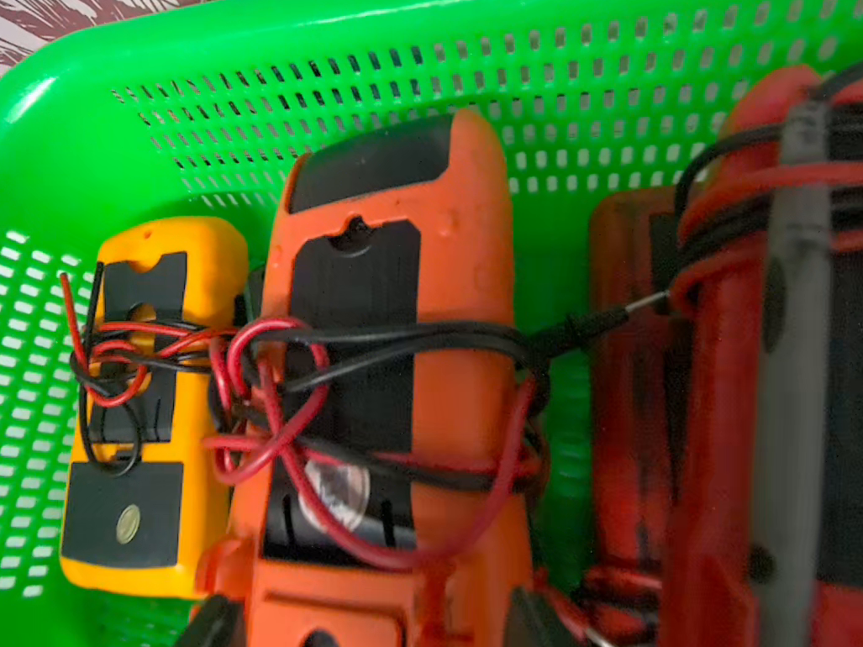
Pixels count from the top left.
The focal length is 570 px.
Query: Putting the yellow multimeter seen at 170,238 and the orange multimeter seen at 466,192 in a lunchbox without changing their sideways order in the image, on which side does the orange multimeter seen at 466,192 end up: right or left? Return JSON.
Result: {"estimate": "right"}
Query: Measuring horizontal pixel position from the image's left edge, is the yellow multimeter seen at 170,238 nearer to that edge than the orange multimeter seen at 466,192? Return JSON.
Result: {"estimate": "yes"}
Query: Suppose someone stood far beyond both objects, looking straight back toward the camera. Which would be farther from them, the yellow multimeter seen at 170,238 or the orange multimeter seen at 466,192? Return JSON.
Result: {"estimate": "the orange multimeter"}
